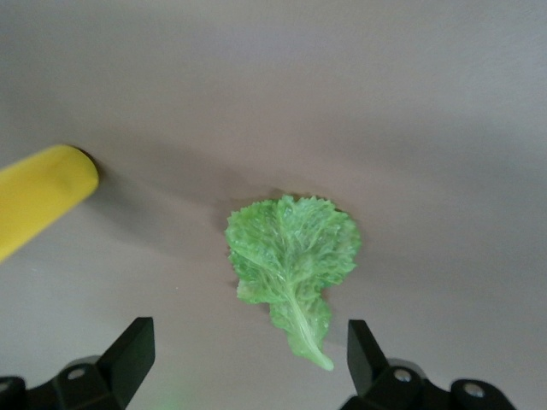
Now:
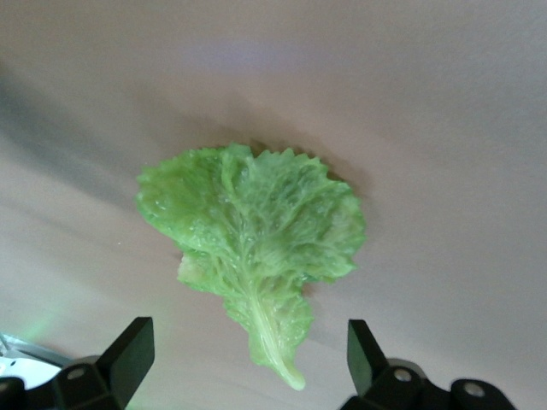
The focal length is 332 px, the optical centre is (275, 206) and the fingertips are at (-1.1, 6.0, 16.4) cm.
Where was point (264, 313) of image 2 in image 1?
[301, 312]
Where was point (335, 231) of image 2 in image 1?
[342, 243]
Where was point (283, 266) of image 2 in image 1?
[314, 270]
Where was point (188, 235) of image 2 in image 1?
[255, 254]
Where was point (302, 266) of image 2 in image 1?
[325, 268]
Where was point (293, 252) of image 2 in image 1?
[319, 259]
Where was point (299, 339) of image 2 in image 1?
[324, 332]
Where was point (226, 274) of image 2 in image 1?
[274, 286]
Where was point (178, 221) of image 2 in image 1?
[249, 245]
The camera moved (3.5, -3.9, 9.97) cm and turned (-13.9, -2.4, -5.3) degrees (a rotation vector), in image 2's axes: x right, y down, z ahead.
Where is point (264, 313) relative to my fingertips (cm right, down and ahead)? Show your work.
Match in image 1: (301, 312)
Lens distortion: small
Without the rotation = (301, 312) rotated by (13.9, 2.4, 5.3) degrees = (308, 231)
Disparity in y = 231 - 313 = -82 px
Pixels from centre = 231 - 206 = 25 px
Depth = (focal length * move down - pixels from centre * move ahead) / disparity = (332 * (-3.9) - 25 * 9.97) / (-82) = (-1294.8 - 249.25) / (-82) = -1544.05 / (-82) = 18.8 cm
Right of the camera = (x - centre x) * depth / focal length = (264 - 275) * 18.8 / 332 = -0.6 cm
Down from the camera = (y - centre y) * depth / focal length = (313 - 206) * 18.8 / 332 = 6.1 cm
From the fingertips = (right, down, depth) - fingertips = (-0.6, 6.1, 18.8) - (-1.1, 6.0, 16.4) = (0.5, 0.1, 2.4) cm
Is that point where the fingertips would close? no
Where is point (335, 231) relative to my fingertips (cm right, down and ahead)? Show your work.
Match in image 1: (342, 243)
Lens distortion: small
Without the rotation = (342, 243) rotated by (13.9, 2.4, 5.3) degrees = (357, 169)
Disparity in y = 169 - 231 = -62 px
Pixels from centre = 169 - 206 = -37 px
Depth = (focal length * move down - pixels from centre * move ahead) / disparity = (332 * (-3.9) - (-37) * 9.97) / (-62) = (-1294.8 - (-368.89)) / (-62) = -925.91 / (-62) = 14.9 cm
Right of the camera = (x - centre x) * depth / focal length = (335 - 275) * 14.9 / 332 = 2.7 cm
Down from the camera = (y - centre y) * depth / focal length = (231 - 206) * 14.9 / 332 = 1.1 cm
From the fingertips = (right, down, depth) - fingertips = (2.7, 1.1, 14.9) - (-1.1, 6.0, 16.4) = (3.8, -4.9, -1.5) cm
Is that point where the fingertips would close? no
